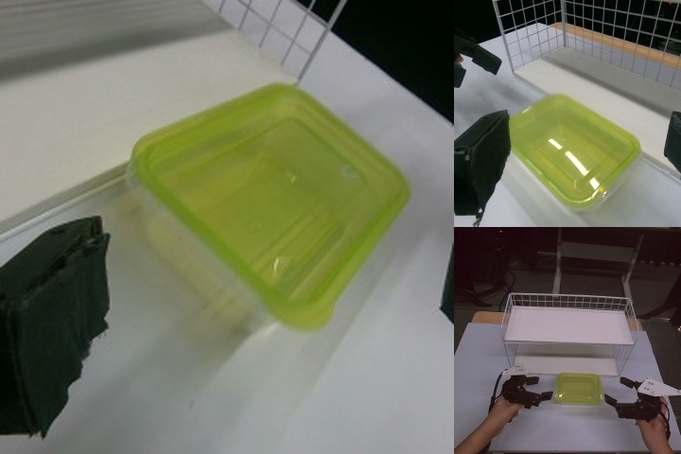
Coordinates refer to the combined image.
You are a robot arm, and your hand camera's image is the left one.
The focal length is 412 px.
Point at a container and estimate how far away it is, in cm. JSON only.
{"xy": [267, 193], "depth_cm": 26.8}
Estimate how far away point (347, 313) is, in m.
0.24
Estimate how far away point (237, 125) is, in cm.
23.6
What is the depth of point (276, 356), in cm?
20.3
